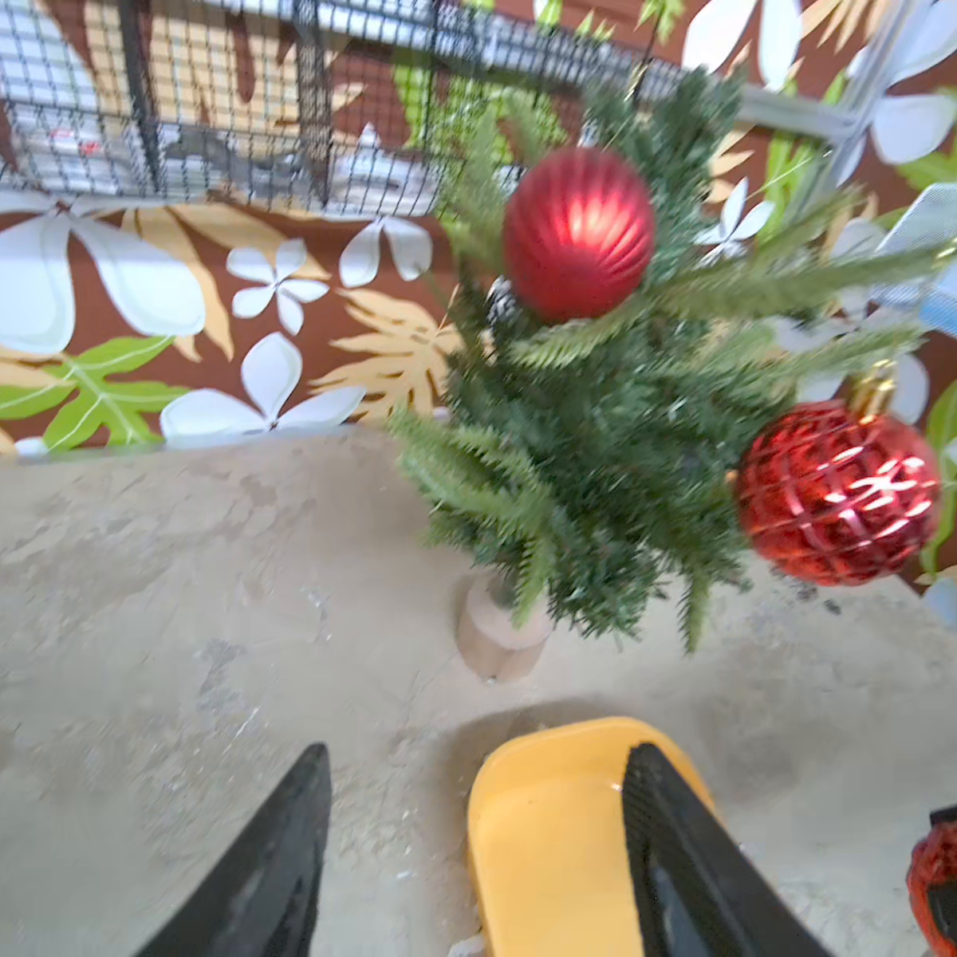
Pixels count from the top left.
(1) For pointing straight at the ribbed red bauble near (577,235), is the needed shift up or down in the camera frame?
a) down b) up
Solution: b)
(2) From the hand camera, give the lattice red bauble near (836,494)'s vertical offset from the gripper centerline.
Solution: 0.5 inches up
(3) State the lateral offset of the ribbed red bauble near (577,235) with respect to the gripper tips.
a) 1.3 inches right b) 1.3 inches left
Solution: a)
